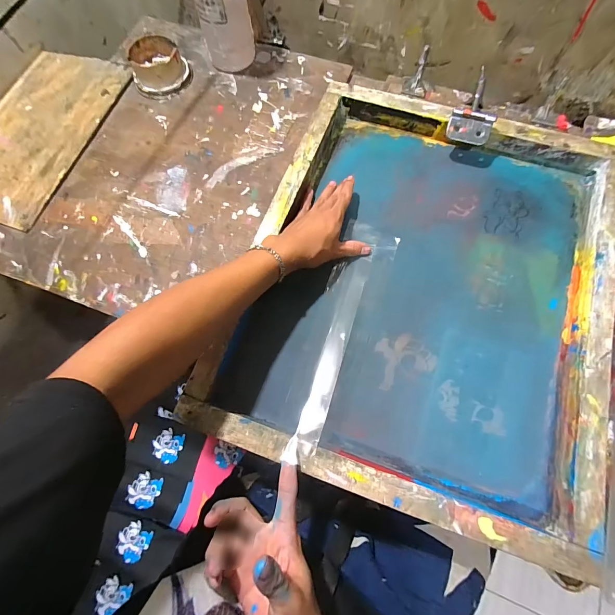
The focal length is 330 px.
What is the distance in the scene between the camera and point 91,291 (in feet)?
1.52

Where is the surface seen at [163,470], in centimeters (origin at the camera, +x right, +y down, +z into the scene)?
(-42.4, 47.7, 95.8)

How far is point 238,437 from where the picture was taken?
14.18 inches

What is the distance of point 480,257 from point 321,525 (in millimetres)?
416

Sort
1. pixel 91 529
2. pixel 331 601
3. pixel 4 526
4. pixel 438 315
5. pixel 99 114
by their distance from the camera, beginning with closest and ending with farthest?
pixel 4 526 → pixel 91 529 → pixel 331 601 → pixel 438 315 → pixel 99 114

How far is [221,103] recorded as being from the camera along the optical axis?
0.56 meters

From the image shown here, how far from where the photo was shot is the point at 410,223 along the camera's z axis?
480 millimetres

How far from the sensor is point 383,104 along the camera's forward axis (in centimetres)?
51.9

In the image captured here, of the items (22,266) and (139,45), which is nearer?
(22,266)

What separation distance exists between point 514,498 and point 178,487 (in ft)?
2.92

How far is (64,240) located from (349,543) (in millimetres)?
582

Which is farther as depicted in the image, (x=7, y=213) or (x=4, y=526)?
(x=7, y=213)

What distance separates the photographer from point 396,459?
0.38m

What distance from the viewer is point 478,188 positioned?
1.624ft

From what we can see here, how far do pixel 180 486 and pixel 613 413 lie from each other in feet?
3.27

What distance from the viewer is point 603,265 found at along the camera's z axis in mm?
417

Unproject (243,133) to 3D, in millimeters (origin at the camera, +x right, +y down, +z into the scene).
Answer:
(-107, -292, 547)

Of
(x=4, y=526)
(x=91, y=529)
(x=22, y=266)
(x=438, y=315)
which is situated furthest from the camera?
(x=22, y=266)

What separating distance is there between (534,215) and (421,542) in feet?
1.56

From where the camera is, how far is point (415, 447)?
0.39m

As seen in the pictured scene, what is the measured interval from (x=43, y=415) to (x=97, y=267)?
0.33 metres

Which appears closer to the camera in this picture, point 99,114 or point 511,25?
point 511,25

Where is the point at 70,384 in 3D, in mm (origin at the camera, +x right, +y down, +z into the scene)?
(-162, 52, 223)
